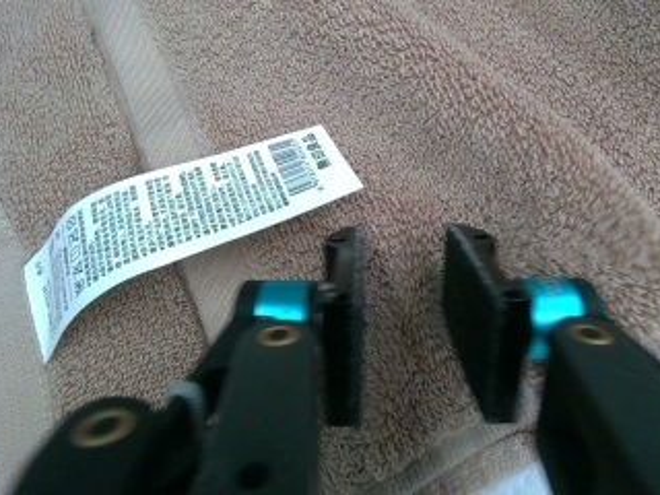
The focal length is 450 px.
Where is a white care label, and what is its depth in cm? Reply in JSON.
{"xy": [192, 205], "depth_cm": 13.5}
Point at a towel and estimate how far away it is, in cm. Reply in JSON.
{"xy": [572, 124], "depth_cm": 15.1}
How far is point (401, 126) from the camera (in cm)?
16.2
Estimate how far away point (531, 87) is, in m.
0.161
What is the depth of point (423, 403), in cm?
10.4
